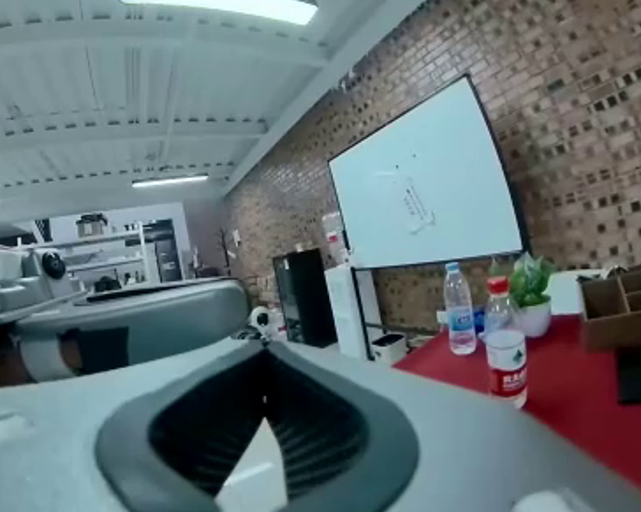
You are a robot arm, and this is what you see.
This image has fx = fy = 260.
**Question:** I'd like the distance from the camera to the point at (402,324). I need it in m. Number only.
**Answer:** 2.323

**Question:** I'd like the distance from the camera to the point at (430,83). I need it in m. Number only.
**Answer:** 1.580

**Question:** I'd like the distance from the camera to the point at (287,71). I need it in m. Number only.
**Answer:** 2.399

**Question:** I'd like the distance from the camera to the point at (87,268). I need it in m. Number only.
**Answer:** 3.181

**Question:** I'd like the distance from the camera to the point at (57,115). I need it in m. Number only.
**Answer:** 1.685

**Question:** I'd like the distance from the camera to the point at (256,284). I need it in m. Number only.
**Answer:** 4.123

